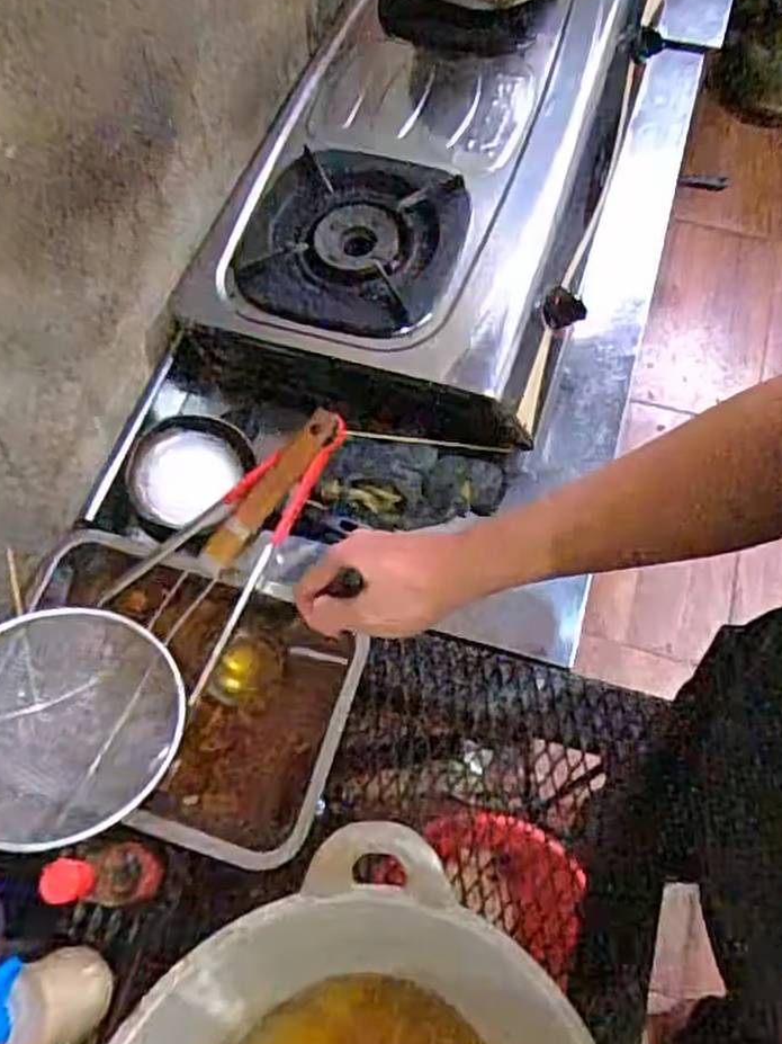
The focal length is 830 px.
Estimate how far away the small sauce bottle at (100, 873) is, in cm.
60.0
